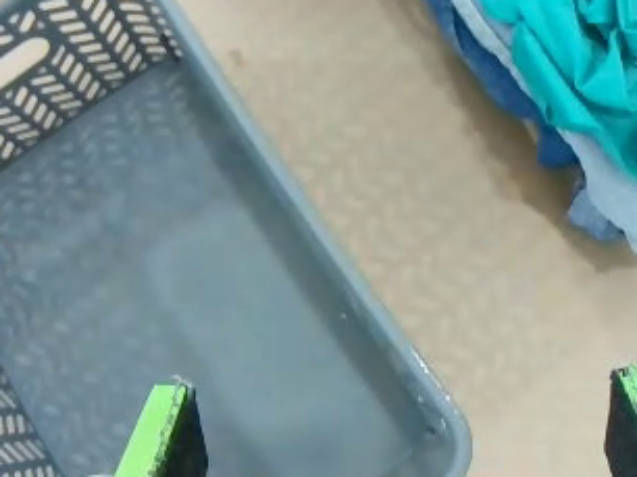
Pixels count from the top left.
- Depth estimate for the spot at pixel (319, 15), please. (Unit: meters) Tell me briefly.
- Roughly 0.460 metres.
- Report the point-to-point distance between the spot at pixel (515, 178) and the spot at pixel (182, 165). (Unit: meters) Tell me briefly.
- Best guess: 0.196 metres.
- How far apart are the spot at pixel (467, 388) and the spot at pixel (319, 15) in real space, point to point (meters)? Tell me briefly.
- approx 0.242 metres
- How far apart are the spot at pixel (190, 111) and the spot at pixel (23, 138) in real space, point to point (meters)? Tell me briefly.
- Somewhere around 0.106 metres.
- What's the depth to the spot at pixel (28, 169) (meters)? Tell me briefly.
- 0.457 metres or so.
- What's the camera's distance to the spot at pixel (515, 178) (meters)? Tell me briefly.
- Estimated at 0.428 metres.
